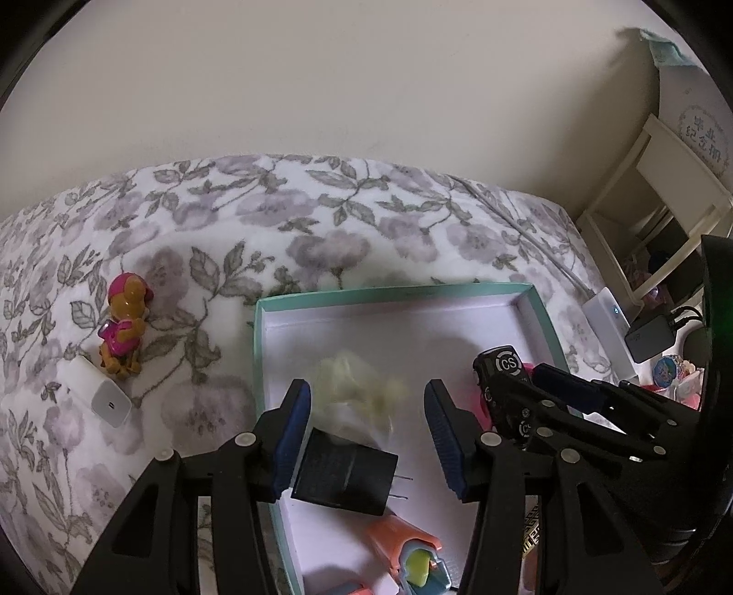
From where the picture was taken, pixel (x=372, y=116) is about 27.8 centimetres away.
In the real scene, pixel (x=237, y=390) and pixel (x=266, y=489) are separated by 12.1 centimetres, point to point.
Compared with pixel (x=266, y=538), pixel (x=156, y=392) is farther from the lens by 2.9 centimetres.
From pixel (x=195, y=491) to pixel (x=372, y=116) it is 37.0 centimetres.
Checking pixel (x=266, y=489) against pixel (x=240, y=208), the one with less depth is pixel (x=266, y=489).
